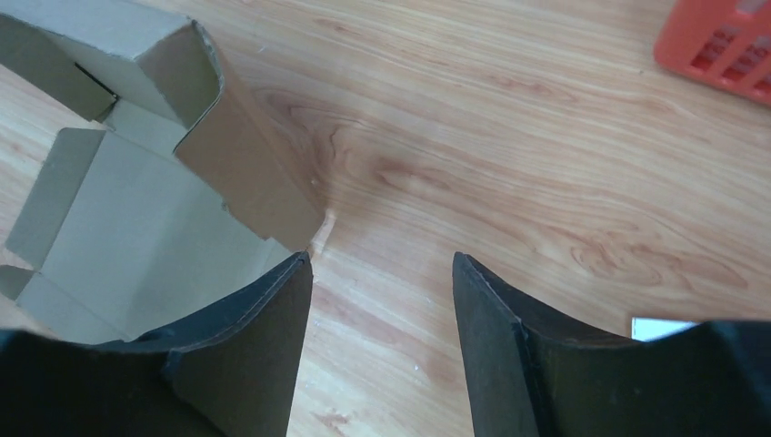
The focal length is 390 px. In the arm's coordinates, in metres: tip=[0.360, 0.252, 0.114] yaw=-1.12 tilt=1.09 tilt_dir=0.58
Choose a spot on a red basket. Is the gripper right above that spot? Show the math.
Red basket: pixel (713, 45)
Going straight down, the gripper lands at: (413, 274)
Gap right in the picture ≈ 0.150 m
Gap up in the picture ≈ 0.099 m
Picture right, in the arm's axes = (cos(yaw), sin(yaw)) = (cos(-1.12), sin(-1.12)) = (0.436, -0.900)
Picture up, in the arm's axes = (-sin(yaw), cos(yaw)) = (0.900, 0.436)
Move = gap right × picture right + gap up × picture up = 0.150 × (0.436, -0.900) + 0.099 × (0.900, 0.436) = (0.155, -0.092) m
Target = tip + move = (0.360, 0.252) + (0.155, -0.092) = (0.515, 0.160) m
Distance to move = √(0.155² + (-0.092)²) = 0.180 m
Lined up (within 0.02 m)? 0.180 ≥ 0.02, so no
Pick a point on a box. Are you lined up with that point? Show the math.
Box: pixel (172, 205)
Going straight down, the gripper lands at: (413, 274)
Gap right in the picture ≈ -0.185 m
Gap up in the picture ≈ 0.055 m
Picture right, in the arm's axes = (cos(yaw), sin(yaw)) = (cos(-1.12), sin(-1.12)) = (0.436, -0.900)
Picture up, in the arm's axes = (-sin(yaw), cos(yaw)) = (0.900, 0.436)
Move = gap right × picture right + gap up × picture up = -0.185 × (0.436, -0.900) + 0.055 × (0.900, 0.436) = (-0.031, 0.190) m
Target = tip + move = (0.360, 0.252) + (-0.031, 0.190) = (0.329, 0.442) m
Distance to move = √((-0.031)² + 0.190²) = 0.193 m
Lined up (within 0.02 m)? 0.193 ≥ 0.02, so no
